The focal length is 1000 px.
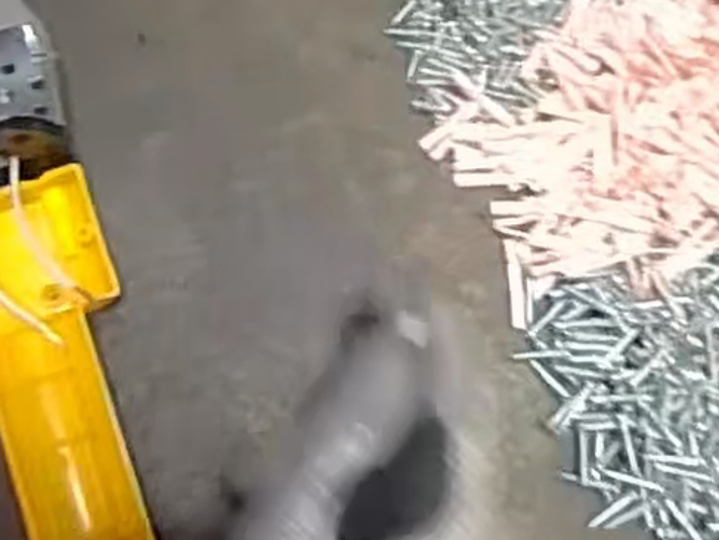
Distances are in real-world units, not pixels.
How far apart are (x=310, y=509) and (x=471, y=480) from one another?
3.9 cm

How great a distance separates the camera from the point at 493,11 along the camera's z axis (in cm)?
38.5

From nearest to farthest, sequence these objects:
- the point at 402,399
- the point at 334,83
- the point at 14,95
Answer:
the point at 402,399 → the point at 14,95 → the point at 334,83

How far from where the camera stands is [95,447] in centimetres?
34.0

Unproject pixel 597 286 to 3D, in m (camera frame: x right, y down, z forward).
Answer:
(0.088, 0.006, 0.367)

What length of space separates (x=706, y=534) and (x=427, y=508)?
0.535ft

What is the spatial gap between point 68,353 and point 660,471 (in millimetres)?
208

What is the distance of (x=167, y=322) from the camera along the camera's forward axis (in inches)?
14.47

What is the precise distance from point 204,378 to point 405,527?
14.1 cm

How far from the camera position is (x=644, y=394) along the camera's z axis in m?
0.359

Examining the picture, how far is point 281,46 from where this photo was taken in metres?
0.389

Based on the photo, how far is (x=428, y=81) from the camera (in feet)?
1.264

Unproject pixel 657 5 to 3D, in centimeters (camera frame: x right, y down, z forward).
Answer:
(11.8, -10.4, 37.5)

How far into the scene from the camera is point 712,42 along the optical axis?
0.368m

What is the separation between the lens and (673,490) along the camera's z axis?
0.357 meters

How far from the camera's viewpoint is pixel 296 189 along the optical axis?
0.382 metres

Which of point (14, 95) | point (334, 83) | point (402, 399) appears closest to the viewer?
point (402, 399)

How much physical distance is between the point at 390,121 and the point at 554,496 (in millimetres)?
151

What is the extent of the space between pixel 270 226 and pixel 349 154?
0.134ft

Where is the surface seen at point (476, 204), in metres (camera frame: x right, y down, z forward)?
(0.045, -0.025, 0.379)

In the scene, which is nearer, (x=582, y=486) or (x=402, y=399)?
(x=402, y=399)
